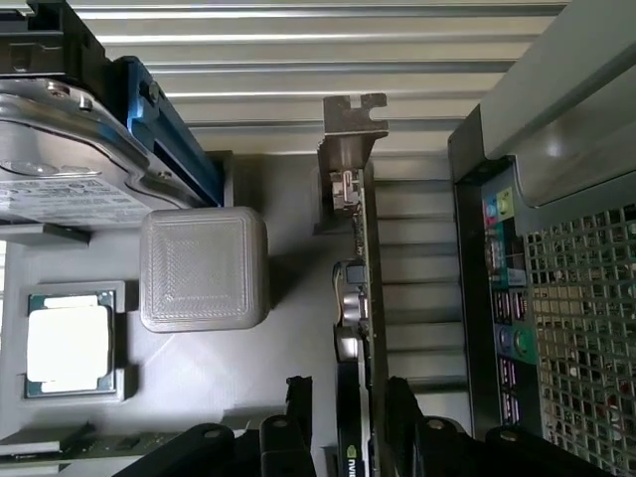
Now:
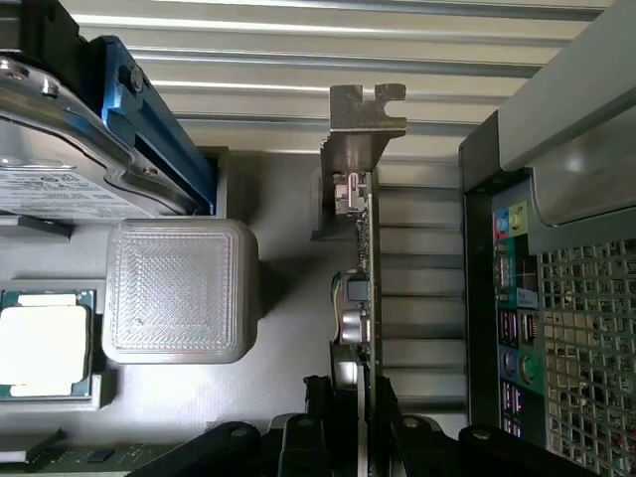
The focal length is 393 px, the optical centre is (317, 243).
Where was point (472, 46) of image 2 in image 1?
[456, 45]
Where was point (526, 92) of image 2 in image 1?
[503, 85]
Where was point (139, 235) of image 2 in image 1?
[167, 222]
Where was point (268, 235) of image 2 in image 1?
[273, 231]
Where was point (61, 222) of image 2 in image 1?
[79, 228]
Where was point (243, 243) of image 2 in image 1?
[256, 227]
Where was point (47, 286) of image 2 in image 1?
[70, 289]
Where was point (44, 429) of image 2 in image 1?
[73, 423]
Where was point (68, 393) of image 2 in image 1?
[94, 387]
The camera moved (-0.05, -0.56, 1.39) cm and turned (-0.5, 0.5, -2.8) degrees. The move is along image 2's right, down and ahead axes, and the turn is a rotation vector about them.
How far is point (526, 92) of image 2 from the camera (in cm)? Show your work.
Match in image 1: (503, 85)
Lens distortion: small
With the camera's turn undone = (503, 85) rotated by (0.5, -0.5, 2.8) degrees = (507, 91)
Disparity in x = 507 - 526 = -19 px
Pixels from centre = 507 - 317 = 190 px
Depth = (focal length * move right - pixels from centre * move ahead) / disparity = (393 * (-0.05) - 190 * 1.39) / (-19) = (-19.65 - 264.1) / (-19) = -283.75 / (-19) = 14.9 cm
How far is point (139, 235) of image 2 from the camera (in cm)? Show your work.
Match in image 1: (167, 222)
Lens distortion: small
With the camera's turn undone = (167, 222) rotated by (0.5, -0.5, 2.8) degrees = (164, 211)
Disparity in x = 164 - 139 = 25 px
Pixels from centre = 164 - 317 = -153 px
Depth = (focal length * move right - pixels from centre * move ahead) / disparity = (393 * (-0.05) - (-153) * 1.39) / 25 = (-19.65 - (-212.67)) / 25 = 193.02 / 25 = 7.7 cm
